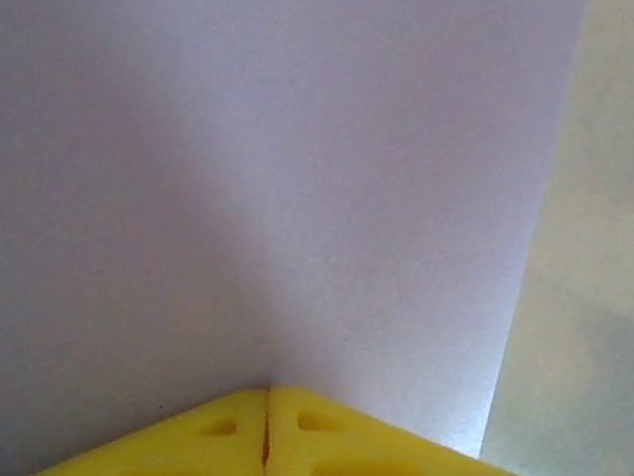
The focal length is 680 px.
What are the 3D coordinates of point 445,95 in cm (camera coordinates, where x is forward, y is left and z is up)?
(9.1, -1.7, 1.9)

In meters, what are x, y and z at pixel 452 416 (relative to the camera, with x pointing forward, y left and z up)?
(0.129, -0.024, -0.032)

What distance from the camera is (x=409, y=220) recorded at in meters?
0.10

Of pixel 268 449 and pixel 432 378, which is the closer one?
pixel 268 449

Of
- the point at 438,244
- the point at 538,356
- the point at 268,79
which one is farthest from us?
the point at 538,356

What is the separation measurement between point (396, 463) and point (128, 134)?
4.4 cm

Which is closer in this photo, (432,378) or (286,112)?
(286,112)

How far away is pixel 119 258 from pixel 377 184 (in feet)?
0.12

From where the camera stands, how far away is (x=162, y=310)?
0.08 meters

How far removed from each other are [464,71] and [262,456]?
0.181 ft

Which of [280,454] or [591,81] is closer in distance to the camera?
[280,454]

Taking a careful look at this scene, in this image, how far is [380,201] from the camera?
3.64 inches

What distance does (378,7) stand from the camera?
78mm

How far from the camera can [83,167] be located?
0.06m

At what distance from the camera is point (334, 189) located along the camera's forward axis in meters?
0.09

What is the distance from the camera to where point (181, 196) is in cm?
7.3

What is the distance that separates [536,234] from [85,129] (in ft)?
0.27

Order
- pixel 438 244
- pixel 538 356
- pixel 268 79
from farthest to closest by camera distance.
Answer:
pixel 538 356
pixel 438 244
pixel 268 79

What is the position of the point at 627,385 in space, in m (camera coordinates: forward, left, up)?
(0.174, -0.075, -0.035)

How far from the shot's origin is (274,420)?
0.267ft

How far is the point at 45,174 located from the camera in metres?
0.06

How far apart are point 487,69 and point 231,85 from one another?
0.04m
